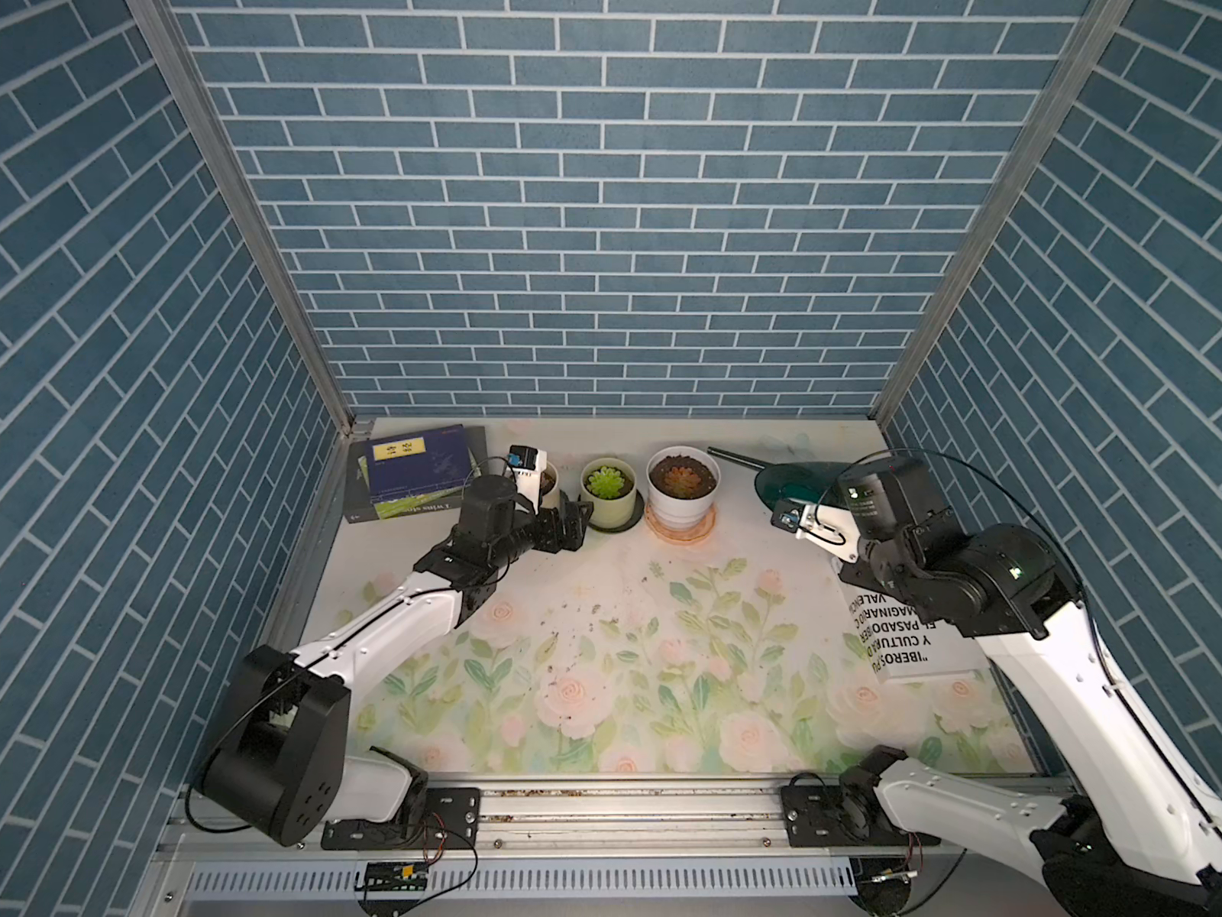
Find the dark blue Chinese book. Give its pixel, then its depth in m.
(403, 465), 1.050 m
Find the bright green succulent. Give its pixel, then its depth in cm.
(606, 481), 100.7 cm
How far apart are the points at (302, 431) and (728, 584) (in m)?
0.863
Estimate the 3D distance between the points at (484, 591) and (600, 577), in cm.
38.1
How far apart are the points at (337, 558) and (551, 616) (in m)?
0.408
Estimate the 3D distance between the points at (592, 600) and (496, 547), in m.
0.322
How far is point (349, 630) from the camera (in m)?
0.504
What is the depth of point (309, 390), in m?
1.131
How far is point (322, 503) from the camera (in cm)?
114.0
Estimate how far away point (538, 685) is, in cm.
87.0
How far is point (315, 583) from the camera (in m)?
0.989
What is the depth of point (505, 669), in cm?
88.4
